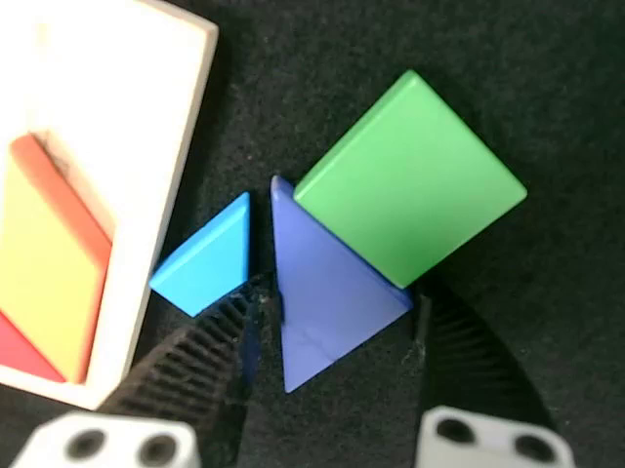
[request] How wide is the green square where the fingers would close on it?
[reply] 1.4 inches
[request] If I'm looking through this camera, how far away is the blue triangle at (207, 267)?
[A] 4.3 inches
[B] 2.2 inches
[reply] [A] 4.3 inches
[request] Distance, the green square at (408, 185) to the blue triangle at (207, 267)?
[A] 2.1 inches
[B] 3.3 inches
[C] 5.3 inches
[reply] [A] 2.1 inches
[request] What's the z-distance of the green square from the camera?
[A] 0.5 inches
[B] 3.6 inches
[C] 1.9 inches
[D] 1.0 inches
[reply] [B] 3.6 inches
